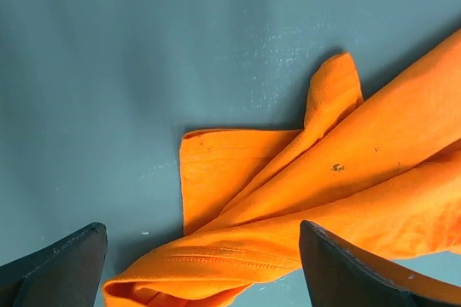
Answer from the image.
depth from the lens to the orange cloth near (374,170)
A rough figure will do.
208 millimeters.
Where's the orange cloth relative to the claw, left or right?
Right.
